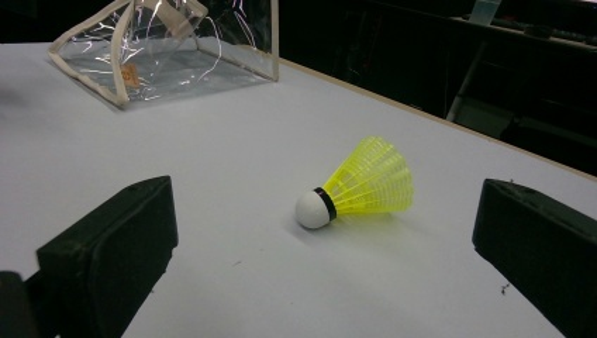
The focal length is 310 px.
Give me the range from the camera to the point at (362,265). In cm, please. Answer: 20.4 centimetres
Camera distance of the point at (48,107)? In cm, please. Answer: 31.7 centimetres
At what distance from the camera does the point at (386,245) appear? In cm, please. Answer: 22.3 centimetres
Is the camera closer to the point at (131,137) than to the point at (514,68)? Reply YES or NO. Answer: YES
Checking: how far is the point at (369,69) from my camera right now? In cm, please. Answer: 203.6 centimetres
Along the viewing direction, how far away is the point at (58,200)? In cm, please. Answer: 21.1 centimetres
